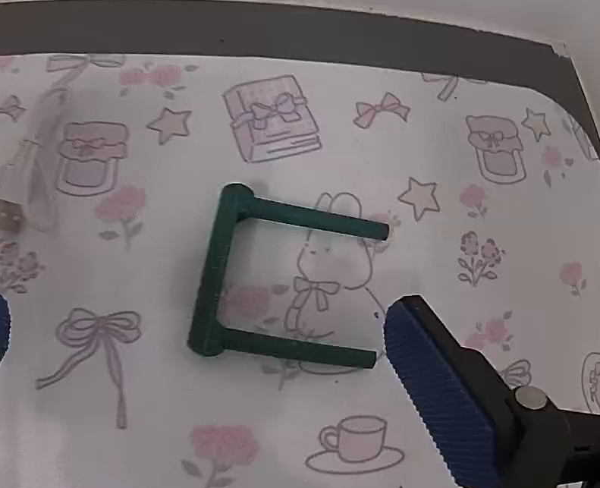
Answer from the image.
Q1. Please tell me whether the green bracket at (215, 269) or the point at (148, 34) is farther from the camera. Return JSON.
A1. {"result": "point at (148, 34)"}

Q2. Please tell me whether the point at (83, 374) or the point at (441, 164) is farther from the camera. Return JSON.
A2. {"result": "point at (441, 164)"}

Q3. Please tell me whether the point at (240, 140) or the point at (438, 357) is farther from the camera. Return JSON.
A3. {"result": "point at (240, 140)"}

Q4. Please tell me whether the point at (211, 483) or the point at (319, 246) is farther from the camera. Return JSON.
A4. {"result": "point at (319, 246)"}

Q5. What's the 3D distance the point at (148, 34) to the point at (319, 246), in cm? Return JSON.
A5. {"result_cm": 13.7}

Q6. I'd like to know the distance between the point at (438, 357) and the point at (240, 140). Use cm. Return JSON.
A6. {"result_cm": 13.4}

